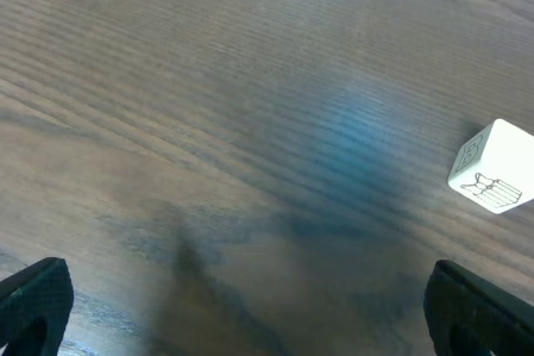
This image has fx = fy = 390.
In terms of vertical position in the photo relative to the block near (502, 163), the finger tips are further down.
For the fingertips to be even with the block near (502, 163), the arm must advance 8 centimeters.
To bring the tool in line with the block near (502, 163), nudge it right.
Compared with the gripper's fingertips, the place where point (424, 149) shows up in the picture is higher.
